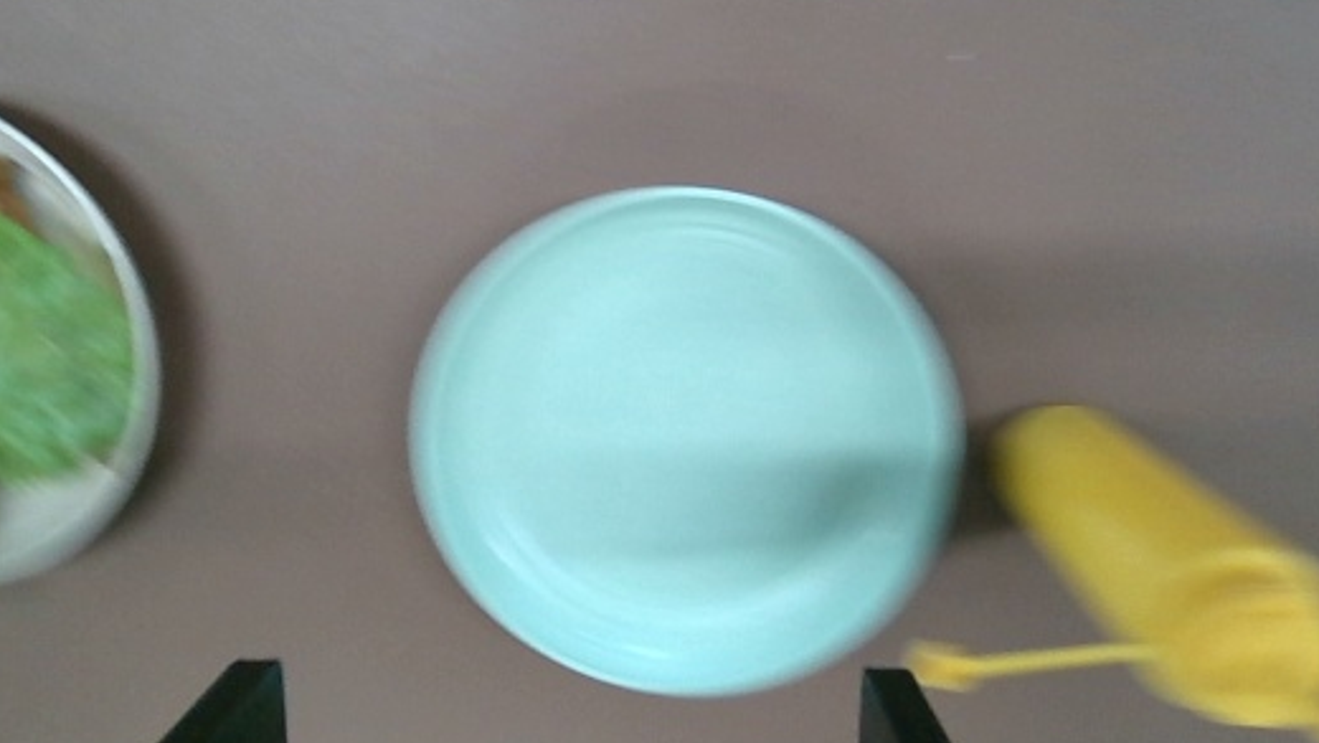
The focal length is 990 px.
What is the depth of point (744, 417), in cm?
38.5
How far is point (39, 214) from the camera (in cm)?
37.0
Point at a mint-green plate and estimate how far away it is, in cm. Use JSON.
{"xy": [688, 417], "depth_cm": 38.7}
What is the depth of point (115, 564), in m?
0.420
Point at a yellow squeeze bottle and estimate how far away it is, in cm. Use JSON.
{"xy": [1231, 620], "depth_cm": 24.2}
